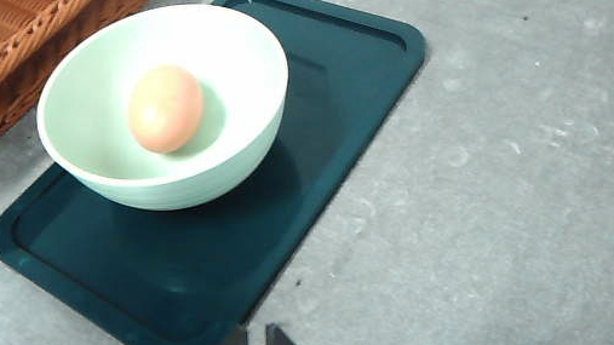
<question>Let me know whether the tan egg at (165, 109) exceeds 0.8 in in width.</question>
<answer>yes</answer>
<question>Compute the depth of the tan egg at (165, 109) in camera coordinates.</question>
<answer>12.2 in</answer>
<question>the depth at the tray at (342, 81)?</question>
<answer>13.8 in</answer>
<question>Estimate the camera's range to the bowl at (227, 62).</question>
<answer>13.0 in</answer>
